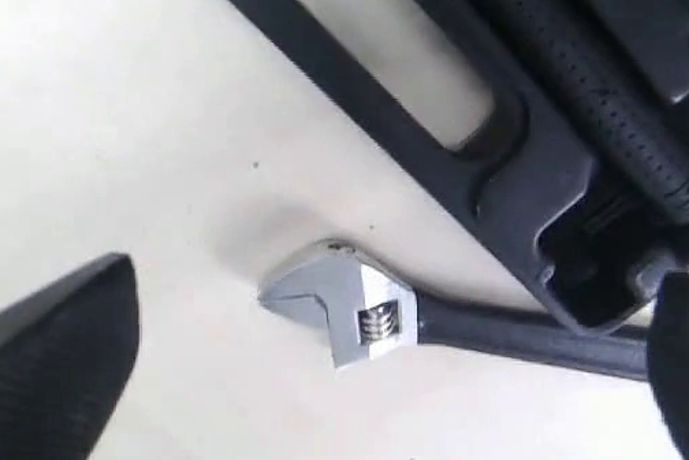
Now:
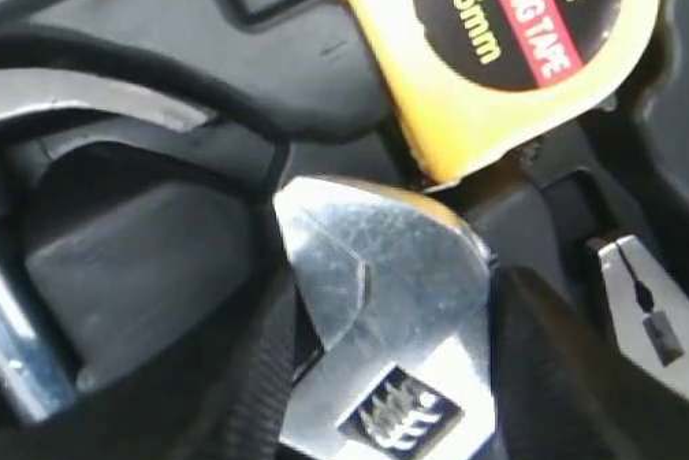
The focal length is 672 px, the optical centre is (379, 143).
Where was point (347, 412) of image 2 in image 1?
out of view
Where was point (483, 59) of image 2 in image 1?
out of view
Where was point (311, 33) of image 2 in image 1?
out of view
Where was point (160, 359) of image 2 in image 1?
on the gripper
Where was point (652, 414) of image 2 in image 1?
on the gripper
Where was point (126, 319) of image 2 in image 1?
out of view
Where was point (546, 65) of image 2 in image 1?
out of view
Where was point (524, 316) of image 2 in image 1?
on the gripper
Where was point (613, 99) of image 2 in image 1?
out of view
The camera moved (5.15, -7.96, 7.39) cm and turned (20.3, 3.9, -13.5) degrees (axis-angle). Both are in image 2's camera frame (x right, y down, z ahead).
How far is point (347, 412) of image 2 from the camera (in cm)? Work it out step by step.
Match in image 1: out of view, so can't triangulate
Depth: about 11.9 cm
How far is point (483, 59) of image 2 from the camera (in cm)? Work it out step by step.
Match in image 1: out of view, so can't triangulate
Depth: about 12.6 cm
